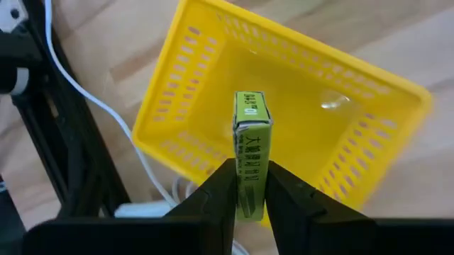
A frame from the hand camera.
answer left or right: which way must the open yellow basket located at 312,149 move to be horizontally centred in the image? left
Quick one: is the open yellow basket located at 312,149 closer to the lens than the small green box located at 252,121, or farther? farther
